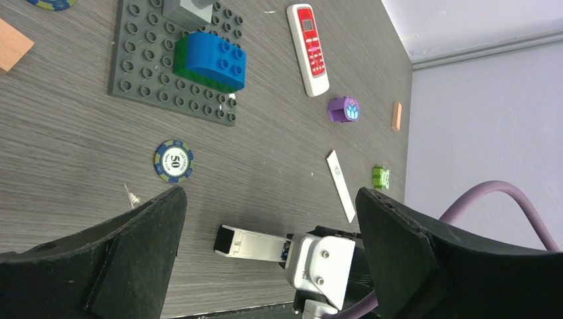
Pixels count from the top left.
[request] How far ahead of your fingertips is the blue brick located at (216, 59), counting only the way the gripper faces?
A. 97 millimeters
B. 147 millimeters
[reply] B
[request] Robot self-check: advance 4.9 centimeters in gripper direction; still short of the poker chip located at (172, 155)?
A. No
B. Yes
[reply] B
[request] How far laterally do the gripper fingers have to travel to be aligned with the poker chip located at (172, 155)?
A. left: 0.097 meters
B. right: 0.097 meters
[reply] A
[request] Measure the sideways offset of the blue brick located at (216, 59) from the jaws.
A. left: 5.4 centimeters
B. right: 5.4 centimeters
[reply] A
